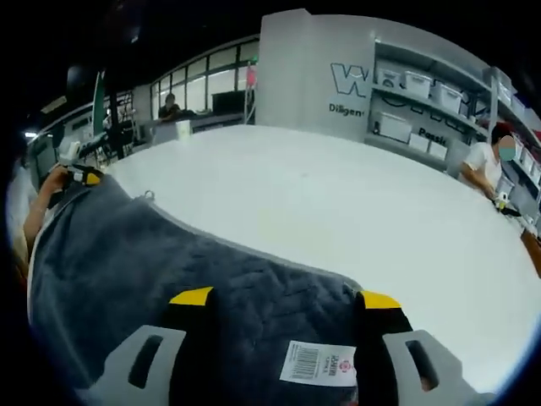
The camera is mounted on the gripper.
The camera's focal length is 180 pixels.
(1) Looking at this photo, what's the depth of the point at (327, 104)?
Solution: roughly 215 cm
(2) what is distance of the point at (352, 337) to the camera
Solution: roughly 10 cm
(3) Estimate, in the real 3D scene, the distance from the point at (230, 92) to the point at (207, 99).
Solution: roughly 102 cm
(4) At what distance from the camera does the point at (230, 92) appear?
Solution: roughly 311 cm
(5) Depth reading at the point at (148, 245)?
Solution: roughly 16 cm
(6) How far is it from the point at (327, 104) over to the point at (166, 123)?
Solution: roughly 240 cm
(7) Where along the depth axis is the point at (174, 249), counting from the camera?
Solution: roughly 16 cm
